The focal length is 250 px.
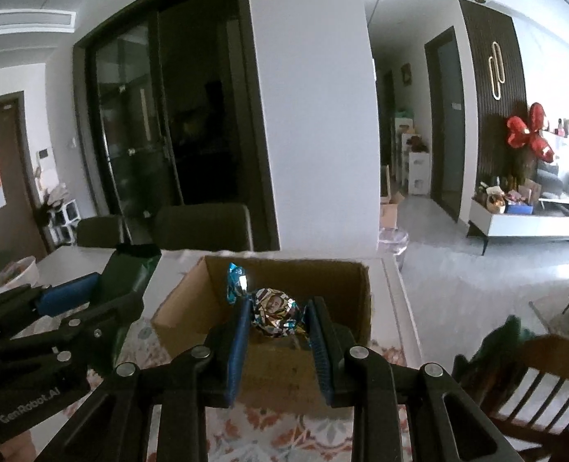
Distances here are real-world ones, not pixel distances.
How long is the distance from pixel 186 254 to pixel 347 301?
1.766 ft

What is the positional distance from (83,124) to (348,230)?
7.131 ft

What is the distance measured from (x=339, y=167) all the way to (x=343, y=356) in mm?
1313

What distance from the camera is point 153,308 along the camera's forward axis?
1.608ft

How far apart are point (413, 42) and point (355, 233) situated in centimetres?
322.3

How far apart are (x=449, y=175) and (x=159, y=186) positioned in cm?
304.1

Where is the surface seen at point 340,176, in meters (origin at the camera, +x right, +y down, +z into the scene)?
(0.301, -0.295, 1.320)

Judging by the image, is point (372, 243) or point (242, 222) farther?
point (372, 243)

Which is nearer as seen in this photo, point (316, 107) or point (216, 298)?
point (216, 298)

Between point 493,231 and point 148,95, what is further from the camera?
point 493,231

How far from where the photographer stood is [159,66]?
128.8 centimetres

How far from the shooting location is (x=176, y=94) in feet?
4.585

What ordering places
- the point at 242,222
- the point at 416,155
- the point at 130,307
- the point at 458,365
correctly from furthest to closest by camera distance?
the point at 416,155 > the point at 242,222 > the point at 458,365 > the point at 130,307

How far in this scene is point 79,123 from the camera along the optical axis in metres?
1.403

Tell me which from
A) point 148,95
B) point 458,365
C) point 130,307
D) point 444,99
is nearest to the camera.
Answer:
point 130,307

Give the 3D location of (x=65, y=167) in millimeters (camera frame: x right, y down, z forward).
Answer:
(-1944, -585, 1578)

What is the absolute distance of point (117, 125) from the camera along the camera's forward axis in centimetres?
150.8

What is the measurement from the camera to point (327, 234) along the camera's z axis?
1.481 metres

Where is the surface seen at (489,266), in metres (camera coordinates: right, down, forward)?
(1.656, 0.279, 1.539)

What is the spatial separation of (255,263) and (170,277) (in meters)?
0.373

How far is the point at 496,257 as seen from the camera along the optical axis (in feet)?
5.350

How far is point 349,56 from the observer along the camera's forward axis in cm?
103.3

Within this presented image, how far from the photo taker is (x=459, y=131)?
2.121 meters
